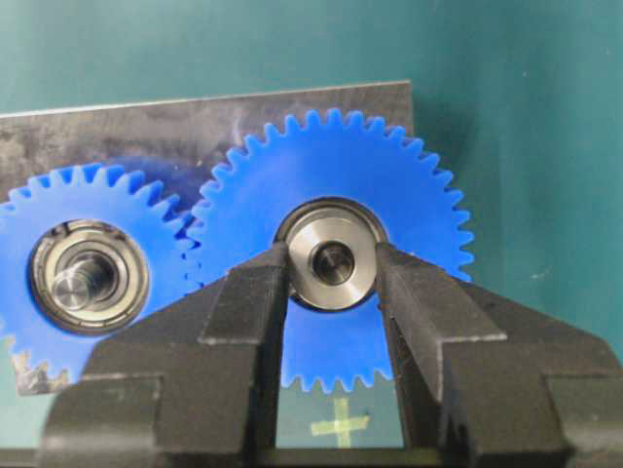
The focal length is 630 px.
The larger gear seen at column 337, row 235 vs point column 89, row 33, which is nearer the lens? The larger gear seen at column 337, row 235
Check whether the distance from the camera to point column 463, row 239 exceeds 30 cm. No
